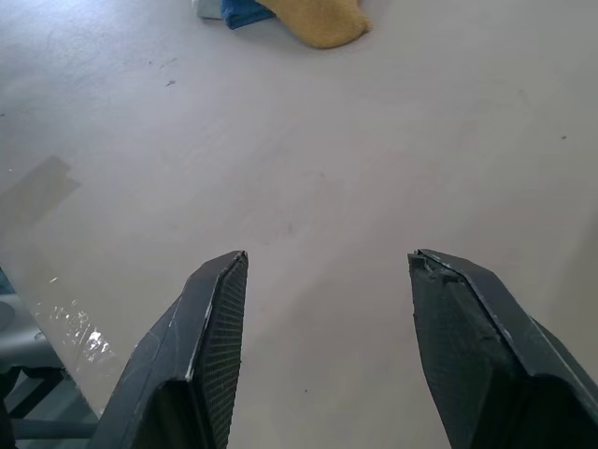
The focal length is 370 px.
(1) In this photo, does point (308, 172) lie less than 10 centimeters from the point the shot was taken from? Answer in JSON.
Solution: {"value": false}
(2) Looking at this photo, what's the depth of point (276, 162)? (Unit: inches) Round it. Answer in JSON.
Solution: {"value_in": 9}
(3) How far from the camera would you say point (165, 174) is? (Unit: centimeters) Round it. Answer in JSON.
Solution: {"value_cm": 25}
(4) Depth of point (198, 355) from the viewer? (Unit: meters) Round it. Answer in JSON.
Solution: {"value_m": 0.06}
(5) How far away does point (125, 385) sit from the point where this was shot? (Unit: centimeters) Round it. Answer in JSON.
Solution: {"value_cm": 6}
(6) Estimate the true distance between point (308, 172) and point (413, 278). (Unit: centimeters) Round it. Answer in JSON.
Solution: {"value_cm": 13}
